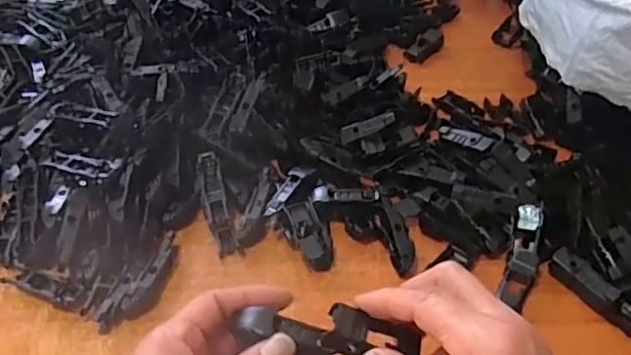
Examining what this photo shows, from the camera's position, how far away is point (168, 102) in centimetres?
54.5

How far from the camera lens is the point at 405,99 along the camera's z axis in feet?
1.945

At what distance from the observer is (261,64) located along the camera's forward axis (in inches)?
23.35

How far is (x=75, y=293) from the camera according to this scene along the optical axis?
1.426 feet

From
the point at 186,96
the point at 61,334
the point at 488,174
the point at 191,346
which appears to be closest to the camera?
the point at 191,346

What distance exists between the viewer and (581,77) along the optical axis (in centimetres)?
50.1

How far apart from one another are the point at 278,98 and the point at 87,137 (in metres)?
0.181

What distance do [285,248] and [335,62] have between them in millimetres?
207

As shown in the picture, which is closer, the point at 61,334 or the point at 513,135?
the point at 61,334

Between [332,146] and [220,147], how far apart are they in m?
0.100

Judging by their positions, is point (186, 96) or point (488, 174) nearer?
point (488, 174)

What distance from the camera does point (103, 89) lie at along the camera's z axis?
54.7 cm

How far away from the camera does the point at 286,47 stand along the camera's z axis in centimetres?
60.9

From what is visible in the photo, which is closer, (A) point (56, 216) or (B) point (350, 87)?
(A) point (56, 216)

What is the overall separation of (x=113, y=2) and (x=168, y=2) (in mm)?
71

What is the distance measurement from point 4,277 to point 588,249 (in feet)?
1.488

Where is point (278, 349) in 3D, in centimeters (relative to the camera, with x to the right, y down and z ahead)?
(-2.0, 9.5, 31.8)

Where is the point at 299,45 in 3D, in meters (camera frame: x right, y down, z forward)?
(-0.017, -0.141, 0.619)

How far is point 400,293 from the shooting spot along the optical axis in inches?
12.01

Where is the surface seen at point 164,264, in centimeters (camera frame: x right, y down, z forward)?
(-11.7, 6.8, 45.0)

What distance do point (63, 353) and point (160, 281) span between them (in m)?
0.083

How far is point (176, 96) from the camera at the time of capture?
551mm

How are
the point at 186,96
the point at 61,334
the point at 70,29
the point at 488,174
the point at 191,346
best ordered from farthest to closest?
1. the point at 70,29
2. the point at 186,96
3. the point at 488,174
4. the point at 61,334
5. the point at 191,346
